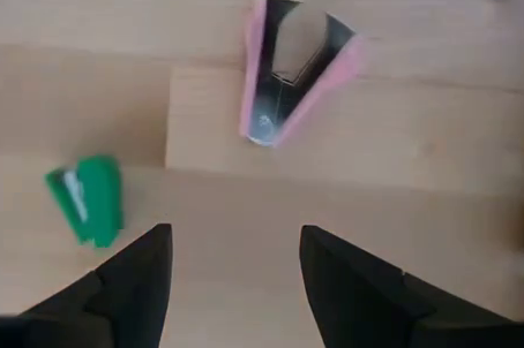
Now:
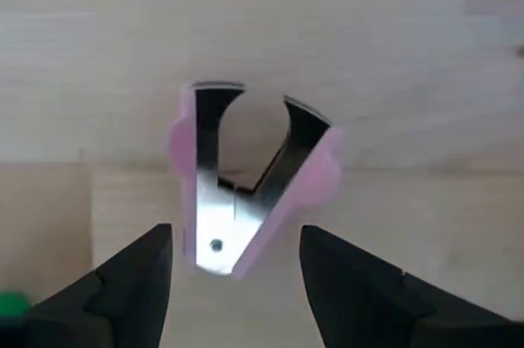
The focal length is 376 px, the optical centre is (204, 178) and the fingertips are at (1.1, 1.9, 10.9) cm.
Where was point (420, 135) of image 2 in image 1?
[416, 54]
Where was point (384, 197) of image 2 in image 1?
[386, 99]
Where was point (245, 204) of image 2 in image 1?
[286, 92]
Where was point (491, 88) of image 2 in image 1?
[470, 23]
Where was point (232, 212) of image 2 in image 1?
[276, 99]
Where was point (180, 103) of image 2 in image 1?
[254, 7]
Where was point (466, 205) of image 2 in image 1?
[443, 110]
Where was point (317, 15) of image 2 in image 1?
out of view
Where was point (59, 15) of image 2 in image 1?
out of view
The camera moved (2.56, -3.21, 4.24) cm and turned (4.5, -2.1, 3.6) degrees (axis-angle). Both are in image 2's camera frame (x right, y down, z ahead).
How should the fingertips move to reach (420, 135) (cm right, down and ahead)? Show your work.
Match in image 1: (416, 54)
Lens distortion: small
Corrected for the turn = (416, 54) rotated by (-4.5, 2.1, -3.6) degrees = (422, 70)
Parallax in y = 70 - 135 = -65 px
Pixels from centre = 70 - 178 = -108 px
Depth = (focal length * move down - pixels from centre * move ahead) / parallax = (376 * (-3.21) - (-108) * 4.24) / (-65) = (-1206.96 - (-457.92)) / (-65) = -749.04 / (-65) = 11.5 cm
Right of the camera = (x - centre x) * depth / focal length = (420 - 204) * 11.5 / 376 = 6.6 cm
Down from the camera = (y - centre y) * depth / focal length = (135 - 178) * 11.5 / 376 = -1.3 cm
From the fingertips = (right, down, depth) - fingertips = (6.6, -1.3, 11.5) - (1.1, 1.9, 10.9) = (5.5, -3.2, 0.6) cm
Between the fingers? no
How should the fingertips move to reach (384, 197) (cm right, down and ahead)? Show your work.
Match in image 1: (386, 99)
Lens distortion: small
Corrected for the turn = (386, 99) rotated by (-4.5, 2.1, -3.6) degrees = (396, 117)
Parallax in y = 117 - 197 = -80 px
Pixels from centre = 117 - 178 = -61 px
Depth = (focal length * move down - pixels from centre * move ahead) / parallax = (376 * (-3.21) - (-61) * 4.24) / (-80) = (-1206.96 - (-258.64)) / (-80) = -948.32 / (-80) = 11.9 cm
Right of the camera = (x - centre x) * depth / focal length = (384 - 204) * 11.9 / 376 = 5.7 cm
Down from the camera = (y - centre y) * depth / focal length = (197 - 178) * 11.9 / 376 = 0.6 cm
From the fingertips = (right, down, depth) - fingertips = (5.7, 0.6, 11.9) - (1.1, 1.9, 10.9) = (4.6, -1.3, 1.0) cm
Between the fingers? maybe
